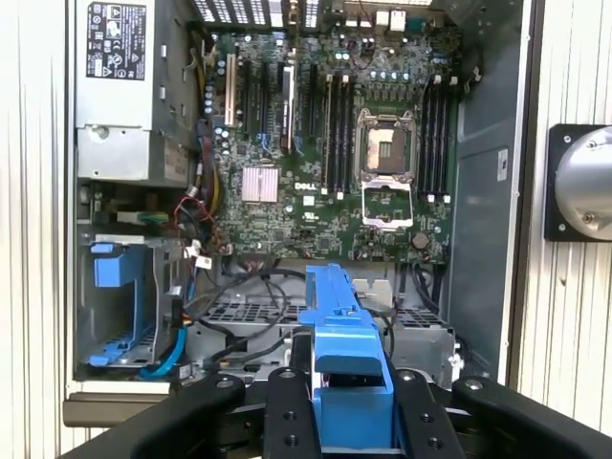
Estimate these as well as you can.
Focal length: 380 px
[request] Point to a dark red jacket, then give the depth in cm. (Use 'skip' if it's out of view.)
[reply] skip
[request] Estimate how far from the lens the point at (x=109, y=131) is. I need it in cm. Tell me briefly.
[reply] Depth: 33.2 cm.
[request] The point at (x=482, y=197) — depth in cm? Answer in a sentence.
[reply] I'd say 41.7 cm.
